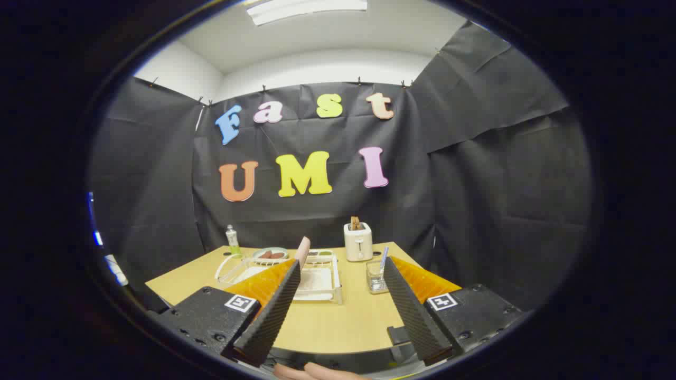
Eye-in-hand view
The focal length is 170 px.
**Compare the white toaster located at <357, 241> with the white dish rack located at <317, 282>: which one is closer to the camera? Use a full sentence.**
Of the two, the white toaster located at <357, 241> and the white dish rack located at <317, 282>, the one nearest the camera is the white dish rack.

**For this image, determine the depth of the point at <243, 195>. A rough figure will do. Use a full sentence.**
The distance between the lens and the point at <243, 195> is 100 cm.

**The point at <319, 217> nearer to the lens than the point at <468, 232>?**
No.

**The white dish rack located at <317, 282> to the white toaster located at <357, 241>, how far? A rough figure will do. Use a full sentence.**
From the white dish rack located at <317, 282> to the white toaster located at <357, 241> it is 27 cm.

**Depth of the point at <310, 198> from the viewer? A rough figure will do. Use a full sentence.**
The distance between the camera and the point at <310, 198> comes out to 106 cm.

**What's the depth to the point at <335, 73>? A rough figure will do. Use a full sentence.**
The picture puts the point at <335, 73> at a depth of 115 cm.

